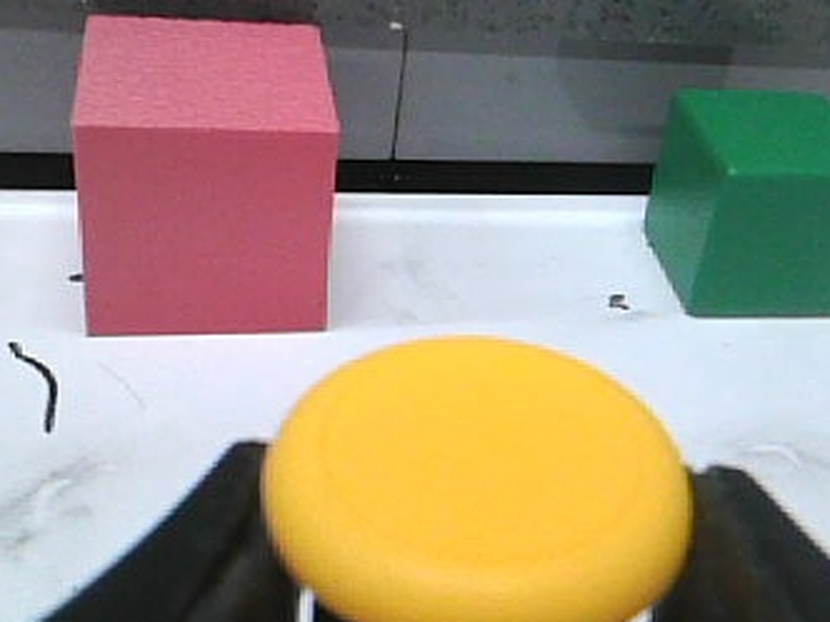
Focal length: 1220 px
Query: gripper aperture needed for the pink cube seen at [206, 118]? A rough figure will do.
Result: Approx. 6 centimetres.
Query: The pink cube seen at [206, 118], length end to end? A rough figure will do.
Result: Approx. 8 centimetres.
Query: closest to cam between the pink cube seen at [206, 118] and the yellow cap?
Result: The yellow cap.
